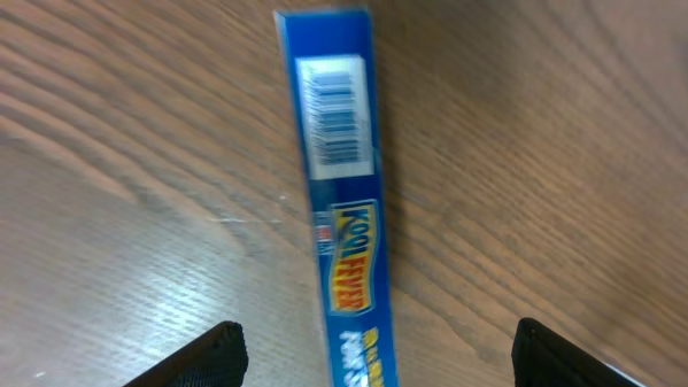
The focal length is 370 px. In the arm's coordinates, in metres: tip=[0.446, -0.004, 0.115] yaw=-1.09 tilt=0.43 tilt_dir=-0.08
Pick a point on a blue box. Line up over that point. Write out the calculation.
Blue box: at (325, 36)
Where the gripper would land: (354, 314)
Error right in the image ~ -0.009 m
Error up in the image ~ 0.080 m
Image right, in the arm's axes = (cos(yaw), sin(yaw)) = (cos(-1.09), sin(-1.09)) = (0.462, -0.887)
Image up, in the arm's axes = (-sin(yaw), cos(yaw)) = (0.887, 0.462)
Move = error right * image right + error up * image up = -0.009 * (0.462, -0.887) + 0.080 * (0.887, 0.462) = (0.067, 0.045) m
New position = tip + move = (0.446, -0.004) + (0.067, 0.045) = (0.513, 0.041) m
Length of the move = sqrt(0.067**2 + 0.045**2) = 0.081 m
Lined up already (within 0.02 m)? 0.081 >= 0.02, so no
